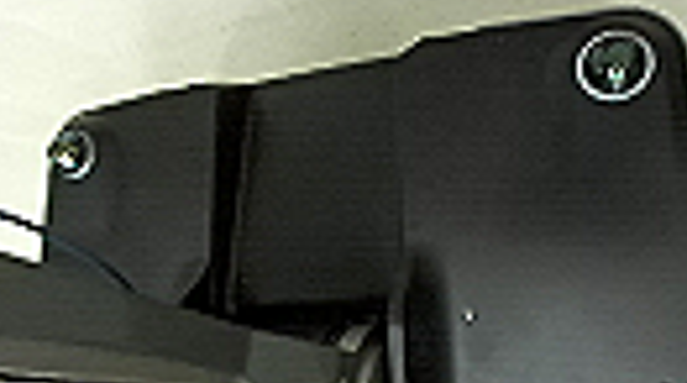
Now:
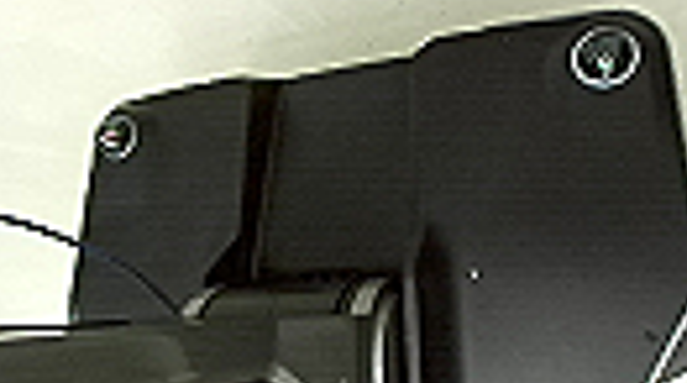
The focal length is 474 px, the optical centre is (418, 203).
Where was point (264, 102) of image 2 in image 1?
[233, 112]
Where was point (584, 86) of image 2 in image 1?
[591, 98]
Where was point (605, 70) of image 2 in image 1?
[616, 81]
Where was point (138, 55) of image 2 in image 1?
[103, 45]
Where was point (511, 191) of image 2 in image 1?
[509, 221]
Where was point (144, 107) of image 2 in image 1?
[100, 118]
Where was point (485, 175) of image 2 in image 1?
[480, 202]
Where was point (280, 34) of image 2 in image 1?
[255, 21]
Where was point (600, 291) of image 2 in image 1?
[610, 334]
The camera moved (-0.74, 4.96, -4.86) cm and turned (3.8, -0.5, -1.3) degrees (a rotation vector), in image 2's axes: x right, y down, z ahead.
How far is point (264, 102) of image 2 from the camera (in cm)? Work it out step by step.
Same point in image 1: (233, 112)
Lens distortion: small
Without the rotation = (233, 112) rotated by (-3.8, 0.5, 1.3) degrees = (241, 140)
Parallax in y = 140 − 102 = 38 px
Pixels from centre = 140 − 203 = -63 px
Depth = (focal length × move down − pixels from centre × move ahead) / parallax = (474 × 4.96 − (-63) × (-4.86)) / 38 = (2351.04 − 306.18) / 38 = 2044.86 / 38 = 53.8 cm
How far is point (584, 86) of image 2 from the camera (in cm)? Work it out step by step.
Same point in image 1: (591, 98)
Lens distortion: small
Without the rotation = (591, 98) rotated by (-3.8, 0.5, 1.3) degrees = (596, 134)
Parallax in y = 134 − 86 = 48 px
Pixels from centre = 134 − 203 = -69 px
Depth = (focal length × move down − pixels from centre × move ahead) / parallax = (474 × 4.96 − (-69) × (-4.86)) / 48 = (2351.04 − 335.34) / 48 = 2015.7 / 48 = 42.0 cm
